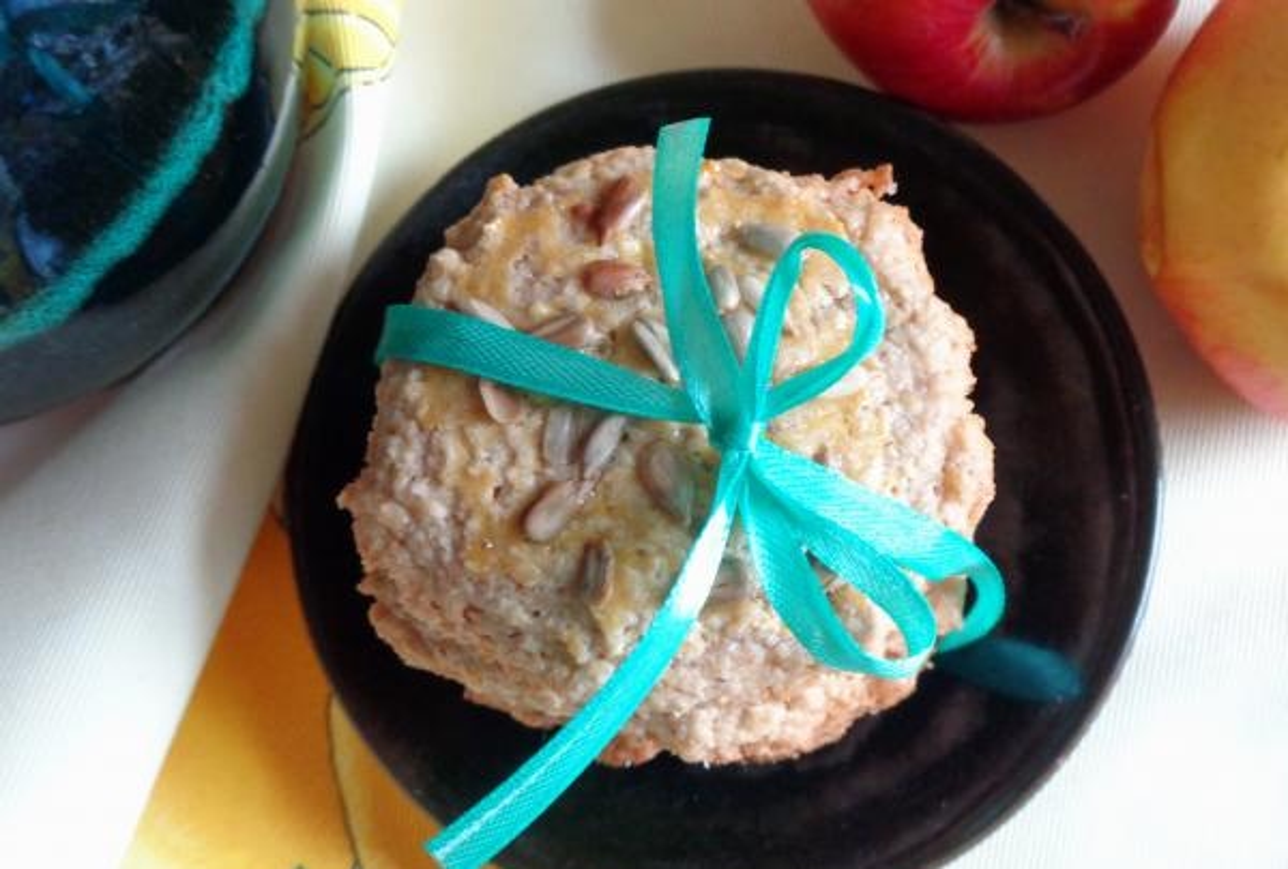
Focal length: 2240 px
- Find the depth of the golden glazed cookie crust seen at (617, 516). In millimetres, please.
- Roughly 286 millimeters.
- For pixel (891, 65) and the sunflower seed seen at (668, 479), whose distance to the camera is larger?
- Pixel (891, 65).
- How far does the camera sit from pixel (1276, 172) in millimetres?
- Roughly 316 millimeters.
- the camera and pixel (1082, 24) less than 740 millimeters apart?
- Yes.
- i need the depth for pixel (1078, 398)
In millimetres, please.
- Roughly 330 millimeters.
